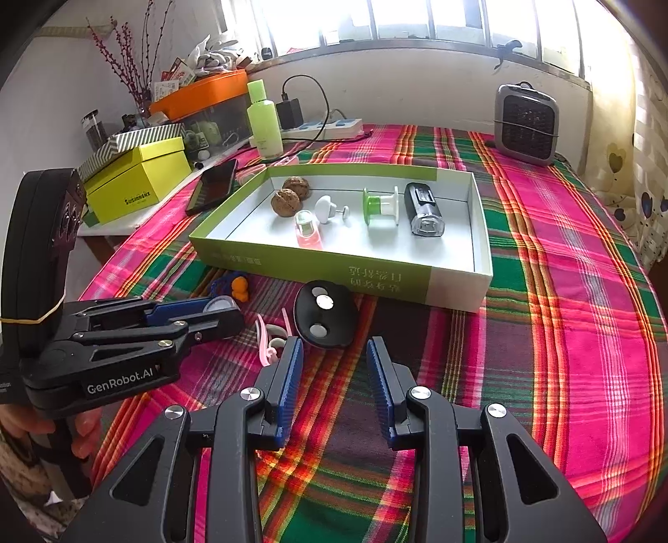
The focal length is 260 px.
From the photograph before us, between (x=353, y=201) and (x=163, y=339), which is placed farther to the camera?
(x=353, y=201)

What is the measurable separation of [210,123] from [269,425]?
2.264 feet

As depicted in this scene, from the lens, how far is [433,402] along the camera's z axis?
0.072 meters

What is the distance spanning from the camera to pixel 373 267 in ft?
0.503

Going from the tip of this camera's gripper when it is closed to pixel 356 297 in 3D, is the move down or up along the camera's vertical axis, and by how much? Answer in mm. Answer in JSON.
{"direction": "up", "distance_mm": 25}

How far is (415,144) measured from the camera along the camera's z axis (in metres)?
0.383

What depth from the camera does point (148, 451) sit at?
46mm

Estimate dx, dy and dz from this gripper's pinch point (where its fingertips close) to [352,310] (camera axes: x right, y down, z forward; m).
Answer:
(0.012, -0.018, 0.031)

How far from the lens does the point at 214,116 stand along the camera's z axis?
50.6 centimetres

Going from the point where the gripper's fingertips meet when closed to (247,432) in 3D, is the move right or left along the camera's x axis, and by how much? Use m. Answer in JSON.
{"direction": "left", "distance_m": 0.026}

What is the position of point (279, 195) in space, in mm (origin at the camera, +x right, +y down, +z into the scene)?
(-54, -88, 251)

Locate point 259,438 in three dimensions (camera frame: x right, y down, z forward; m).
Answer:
(-0.022, 0.048, 0.065)

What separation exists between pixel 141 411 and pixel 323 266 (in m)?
0.177

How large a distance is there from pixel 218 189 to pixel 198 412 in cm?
35.5

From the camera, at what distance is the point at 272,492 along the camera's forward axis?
0.098m

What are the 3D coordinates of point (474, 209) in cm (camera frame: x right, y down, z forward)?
(12.7, -6.3, 19.8)

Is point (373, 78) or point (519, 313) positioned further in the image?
point (373, 78)

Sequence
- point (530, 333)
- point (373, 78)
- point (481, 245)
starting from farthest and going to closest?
point (373, 78) → point (481, 245) → point (530, 333)

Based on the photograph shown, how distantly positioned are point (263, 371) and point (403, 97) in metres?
0.663

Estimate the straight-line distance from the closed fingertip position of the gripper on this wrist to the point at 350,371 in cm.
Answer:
2.3

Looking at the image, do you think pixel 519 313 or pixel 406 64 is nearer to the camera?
pixel 519 313

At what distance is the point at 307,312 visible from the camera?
15.0 centimetres

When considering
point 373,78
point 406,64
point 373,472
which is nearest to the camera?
point 373,472

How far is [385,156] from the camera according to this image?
0.343 meters

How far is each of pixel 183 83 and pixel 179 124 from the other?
12.0 cm

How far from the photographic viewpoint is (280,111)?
0.462 m

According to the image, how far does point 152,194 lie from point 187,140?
261mm
